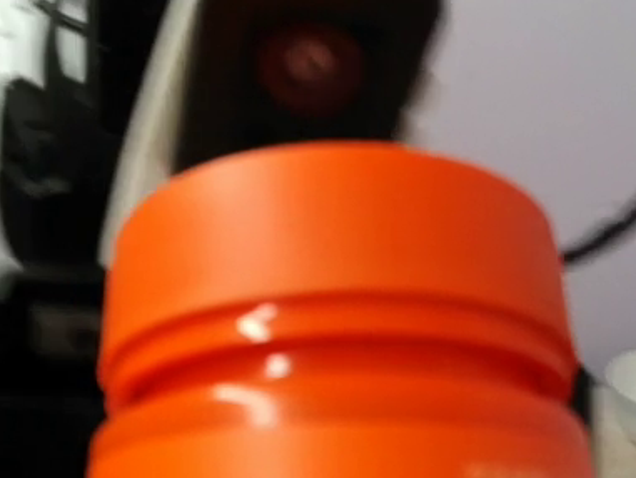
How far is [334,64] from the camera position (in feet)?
0.420

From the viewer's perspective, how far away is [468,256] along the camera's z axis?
0.232 feet

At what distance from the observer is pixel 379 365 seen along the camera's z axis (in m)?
0.066

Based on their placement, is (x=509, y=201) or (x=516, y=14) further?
(x=516, y=14)

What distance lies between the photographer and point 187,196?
76mm

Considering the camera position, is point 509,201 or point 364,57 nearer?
point 509,201

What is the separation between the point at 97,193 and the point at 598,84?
0.613 metres

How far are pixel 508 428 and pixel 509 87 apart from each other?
72.5 cm

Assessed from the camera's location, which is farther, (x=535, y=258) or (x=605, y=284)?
(x=605, y=284)

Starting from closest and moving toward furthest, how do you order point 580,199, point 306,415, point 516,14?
point 306,415 → point 516,14 → point 580,199

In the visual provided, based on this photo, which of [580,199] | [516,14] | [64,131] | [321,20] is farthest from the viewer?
[580,199]

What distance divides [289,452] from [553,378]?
0.093ft

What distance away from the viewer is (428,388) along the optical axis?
0.065 m

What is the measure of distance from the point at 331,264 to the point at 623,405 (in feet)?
2.177

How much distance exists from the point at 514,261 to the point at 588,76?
74.3cm

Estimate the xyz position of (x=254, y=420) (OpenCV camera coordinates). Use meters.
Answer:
(-0.005, 0.014, 0.064)

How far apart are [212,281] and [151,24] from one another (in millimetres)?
152

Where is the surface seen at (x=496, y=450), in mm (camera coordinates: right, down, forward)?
(14, 16, 64)

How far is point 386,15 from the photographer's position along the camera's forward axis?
0.123 meters

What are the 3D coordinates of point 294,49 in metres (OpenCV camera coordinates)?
(-0.003, -0.028, 0.125)

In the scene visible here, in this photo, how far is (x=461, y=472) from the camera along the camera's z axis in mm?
62

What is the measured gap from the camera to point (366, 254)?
6.8 centimetres

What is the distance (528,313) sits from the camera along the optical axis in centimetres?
7.3
